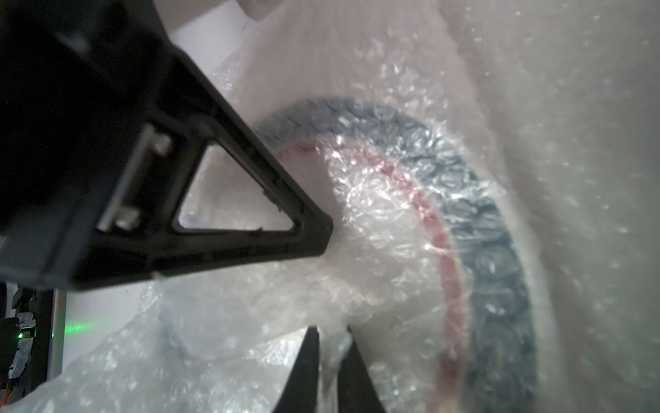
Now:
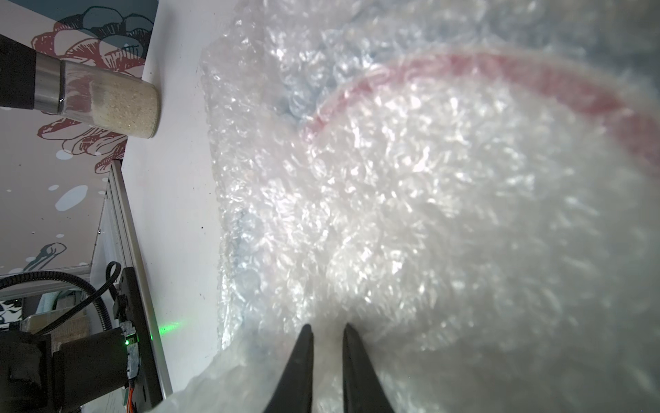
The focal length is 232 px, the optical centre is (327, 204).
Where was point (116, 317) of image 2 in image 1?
[14, 306]
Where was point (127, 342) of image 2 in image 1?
[20, 335]
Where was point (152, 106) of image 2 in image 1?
hidden
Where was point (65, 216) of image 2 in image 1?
out of view
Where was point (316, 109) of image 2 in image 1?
hidden
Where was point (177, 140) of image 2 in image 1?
hidden
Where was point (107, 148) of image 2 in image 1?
hidden
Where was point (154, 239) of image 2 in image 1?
hidden
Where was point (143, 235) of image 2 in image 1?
hidden
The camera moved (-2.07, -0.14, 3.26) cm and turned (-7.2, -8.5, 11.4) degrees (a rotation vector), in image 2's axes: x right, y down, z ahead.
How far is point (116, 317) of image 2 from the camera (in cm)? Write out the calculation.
Match in image 1: (14, 306)
Lens distortion: small, but non-square pixels can throw off triangulation
Estimated depth ≈ 32.5 cm
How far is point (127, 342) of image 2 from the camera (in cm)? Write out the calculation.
Match in image 1: (20, 335)
Lens distortion: small, but non-square pixels can throw off triangulation
Estimated depth ≈ 27.2 cm
